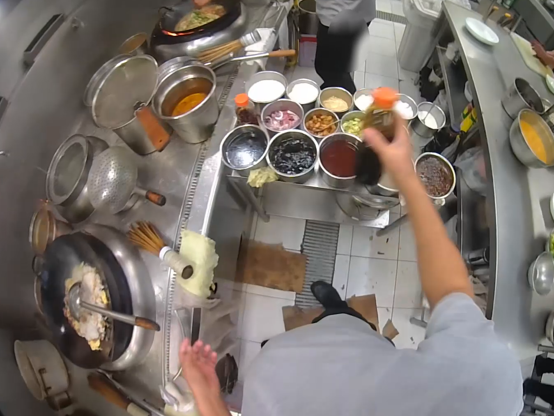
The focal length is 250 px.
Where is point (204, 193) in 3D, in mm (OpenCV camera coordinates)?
(-239, -47, 808)

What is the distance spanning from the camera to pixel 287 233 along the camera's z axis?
1.60 m

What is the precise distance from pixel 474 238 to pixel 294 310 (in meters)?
1.07

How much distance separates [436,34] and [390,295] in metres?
2.00

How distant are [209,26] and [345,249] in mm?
1521

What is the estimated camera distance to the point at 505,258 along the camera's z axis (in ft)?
1.76

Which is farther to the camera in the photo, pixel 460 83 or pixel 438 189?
pixel 460 83

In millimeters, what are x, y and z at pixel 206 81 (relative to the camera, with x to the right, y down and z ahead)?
(-293, -478, 861)

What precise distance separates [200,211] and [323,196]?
2.573ft

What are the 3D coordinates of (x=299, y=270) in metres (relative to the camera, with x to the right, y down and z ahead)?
(0.134, 0.386, 1.516)

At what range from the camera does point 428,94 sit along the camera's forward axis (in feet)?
4.96

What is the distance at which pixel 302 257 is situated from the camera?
154.1 centimetres

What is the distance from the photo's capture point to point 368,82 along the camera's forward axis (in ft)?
6.33

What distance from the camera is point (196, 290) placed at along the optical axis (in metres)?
0.72

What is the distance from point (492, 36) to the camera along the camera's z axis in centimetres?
80.6

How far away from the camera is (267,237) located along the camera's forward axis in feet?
5.21

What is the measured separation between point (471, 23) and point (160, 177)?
6.004ft

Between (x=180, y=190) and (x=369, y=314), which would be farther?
(x=369, y=314)

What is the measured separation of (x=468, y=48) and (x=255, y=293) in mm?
1909

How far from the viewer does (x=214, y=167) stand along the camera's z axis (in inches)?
32.65

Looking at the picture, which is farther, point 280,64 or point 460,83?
point 280,64

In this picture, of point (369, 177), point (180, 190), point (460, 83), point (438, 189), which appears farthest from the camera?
point (460, 83)

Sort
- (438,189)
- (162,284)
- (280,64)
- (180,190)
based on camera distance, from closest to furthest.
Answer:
(438,189) → (162,284) → (180,190) → (280,64)
